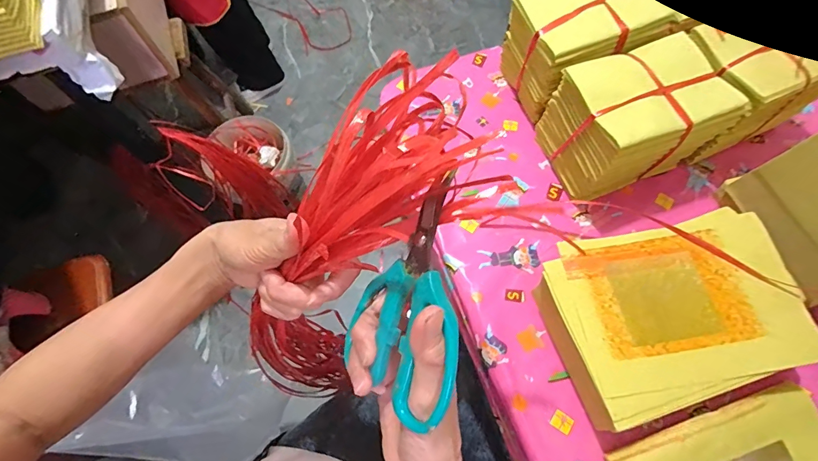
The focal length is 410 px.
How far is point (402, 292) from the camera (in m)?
0.240
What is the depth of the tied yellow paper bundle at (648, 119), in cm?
52.0
